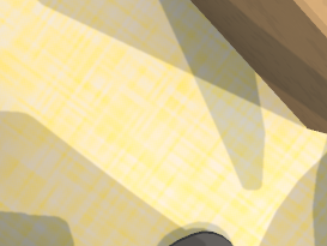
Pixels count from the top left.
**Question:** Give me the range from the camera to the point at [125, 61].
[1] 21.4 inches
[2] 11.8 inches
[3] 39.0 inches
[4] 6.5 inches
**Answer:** 4

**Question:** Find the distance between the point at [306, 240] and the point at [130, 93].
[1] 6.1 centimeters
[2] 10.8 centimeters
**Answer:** 1

